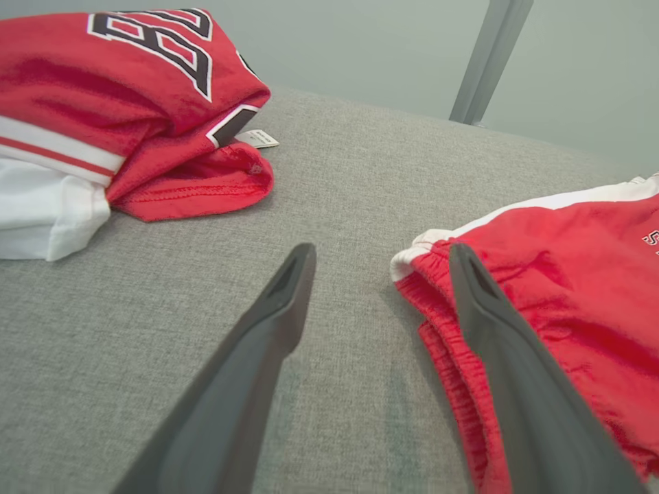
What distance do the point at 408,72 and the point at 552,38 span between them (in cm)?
25.4

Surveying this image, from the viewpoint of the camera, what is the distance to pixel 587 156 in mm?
335

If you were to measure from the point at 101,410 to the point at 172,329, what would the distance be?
0.125ft

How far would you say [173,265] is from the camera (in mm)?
181

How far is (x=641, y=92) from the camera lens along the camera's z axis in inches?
21.53

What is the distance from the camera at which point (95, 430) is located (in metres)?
0.134

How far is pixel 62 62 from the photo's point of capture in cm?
16.1

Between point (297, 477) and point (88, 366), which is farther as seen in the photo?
point (88, 366)

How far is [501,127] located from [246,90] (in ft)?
2.006

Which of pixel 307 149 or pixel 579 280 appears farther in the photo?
pixel 307 149

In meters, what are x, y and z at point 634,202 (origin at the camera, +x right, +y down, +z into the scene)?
(0.242, -0.035, 0.233)

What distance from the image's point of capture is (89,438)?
0.133m

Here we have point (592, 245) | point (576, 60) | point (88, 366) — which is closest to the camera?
point (88, 366)

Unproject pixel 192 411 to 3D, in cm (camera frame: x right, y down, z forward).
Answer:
(-2.4, 2.9, 6.1)

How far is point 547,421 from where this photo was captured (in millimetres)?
56

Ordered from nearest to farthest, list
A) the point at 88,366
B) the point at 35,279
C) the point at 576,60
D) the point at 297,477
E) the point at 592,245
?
the point at 297,477, the point at 88,366, the point at 35,279, the point at 592,245, the point at 576,60

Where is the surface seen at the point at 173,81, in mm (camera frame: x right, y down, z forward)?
(-82, -88, 183)

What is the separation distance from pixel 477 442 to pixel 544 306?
7.5cm

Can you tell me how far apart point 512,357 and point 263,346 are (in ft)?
0.174

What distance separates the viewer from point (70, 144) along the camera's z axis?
0.173m

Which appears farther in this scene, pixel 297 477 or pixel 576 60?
pixel 576 60

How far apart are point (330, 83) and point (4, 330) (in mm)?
605

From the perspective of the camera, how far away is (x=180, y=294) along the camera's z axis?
0.170m
